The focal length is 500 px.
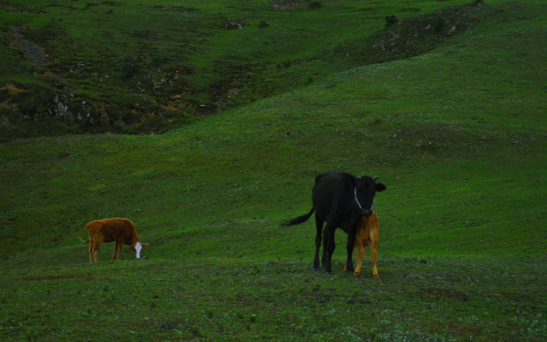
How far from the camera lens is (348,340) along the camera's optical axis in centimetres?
1083

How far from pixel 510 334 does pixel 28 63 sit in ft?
248

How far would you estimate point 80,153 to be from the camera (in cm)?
4483

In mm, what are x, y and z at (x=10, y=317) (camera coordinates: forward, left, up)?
(11789, 6131, -3422)

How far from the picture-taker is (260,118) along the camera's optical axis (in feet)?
165

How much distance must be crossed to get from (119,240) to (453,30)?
205 feet

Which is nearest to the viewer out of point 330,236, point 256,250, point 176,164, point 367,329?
point 367,329

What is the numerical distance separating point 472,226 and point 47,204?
93.3 ft

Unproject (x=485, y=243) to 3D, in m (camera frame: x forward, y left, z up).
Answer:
(23.35, -9.87, -3.37)

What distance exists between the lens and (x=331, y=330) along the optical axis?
11.4m

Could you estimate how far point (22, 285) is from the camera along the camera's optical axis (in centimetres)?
1617

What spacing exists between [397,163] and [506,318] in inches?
1014

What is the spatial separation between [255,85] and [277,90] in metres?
5.84

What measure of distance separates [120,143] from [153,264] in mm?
29876

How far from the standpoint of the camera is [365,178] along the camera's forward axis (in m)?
15.0

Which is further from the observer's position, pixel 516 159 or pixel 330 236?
pixel 516 159

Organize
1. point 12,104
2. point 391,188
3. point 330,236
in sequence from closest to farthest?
point 330,236, point 391,188, point 12,104

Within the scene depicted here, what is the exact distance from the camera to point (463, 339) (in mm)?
11433

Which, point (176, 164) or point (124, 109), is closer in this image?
point (176, 164)

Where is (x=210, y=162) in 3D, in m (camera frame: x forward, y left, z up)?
(41.40, 5.16, 0.67)

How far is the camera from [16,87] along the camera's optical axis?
60138mm

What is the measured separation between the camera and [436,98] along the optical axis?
50.4 metres

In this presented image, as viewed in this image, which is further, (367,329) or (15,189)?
(15,189)
